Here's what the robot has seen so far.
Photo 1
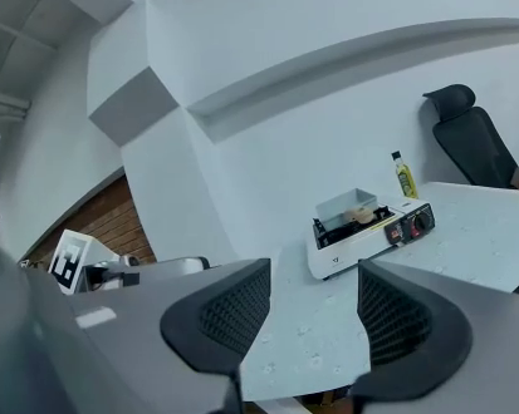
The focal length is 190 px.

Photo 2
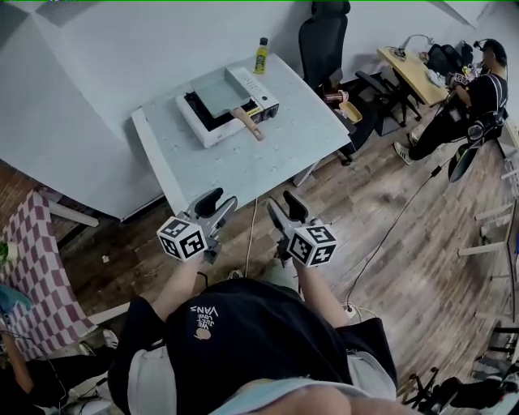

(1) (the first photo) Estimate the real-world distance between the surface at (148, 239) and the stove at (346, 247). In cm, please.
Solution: 83.6 cm
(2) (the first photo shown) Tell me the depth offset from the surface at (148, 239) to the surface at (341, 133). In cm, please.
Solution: -14.0 cm
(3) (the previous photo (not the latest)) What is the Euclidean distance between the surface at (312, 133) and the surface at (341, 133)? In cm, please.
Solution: 12.9 cm
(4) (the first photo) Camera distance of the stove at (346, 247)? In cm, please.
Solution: 40.3 cm
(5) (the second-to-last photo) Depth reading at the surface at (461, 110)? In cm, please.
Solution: 46.6 cm
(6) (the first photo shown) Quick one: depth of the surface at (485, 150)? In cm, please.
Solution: 41.6 cm
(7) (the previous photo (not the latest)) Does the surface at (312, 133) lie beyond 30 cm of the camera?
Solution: Yep
